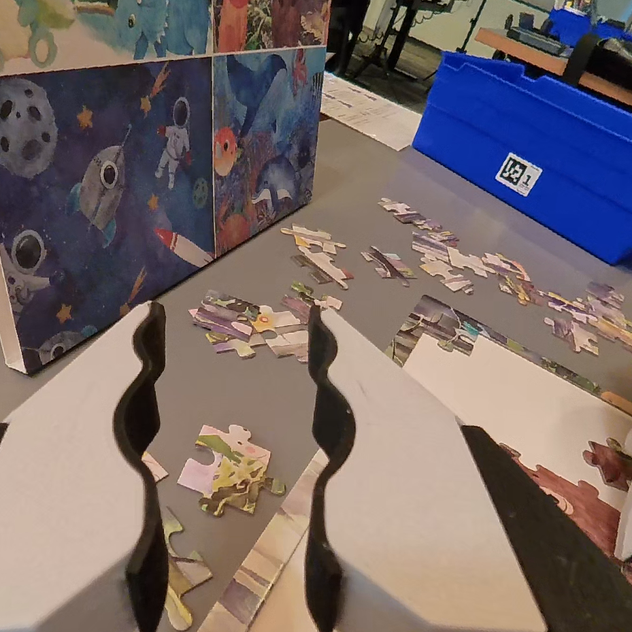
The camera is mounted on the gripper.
Input: depth from camera for the point at x=445, y=164
(in cm)
Output: 68.7 cm.
Input: What distance is the picture board at x=130, y=67 from the camera at? (in cm)
Output: 23.3 cm.
Input: Say the depth of the blue bin at x=569, y=152. (in cm)
Output: 59.6 cm.
